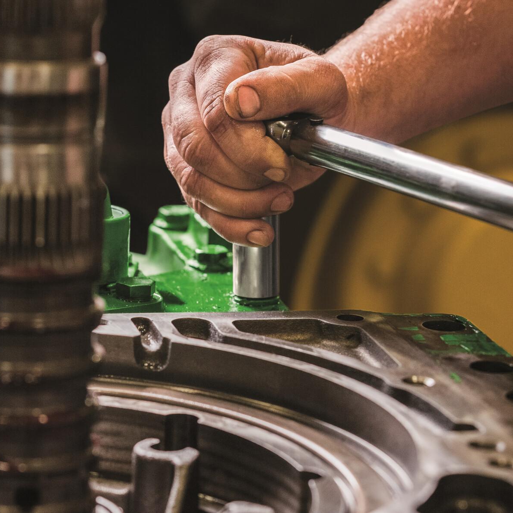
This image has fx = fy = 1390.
> How wide is the vertical metal shaft @ 257,268 from the gripper's point of view?
about 28 millimeters
> How far away from the viewer does the vertical metal shaft @ 257,268 sit?
about 806 millimeters
> What's the as-the-crow-flies distance from the bolt @ 135,288 to the vertical metal shaft @ 257,268?
about 72 millimeters
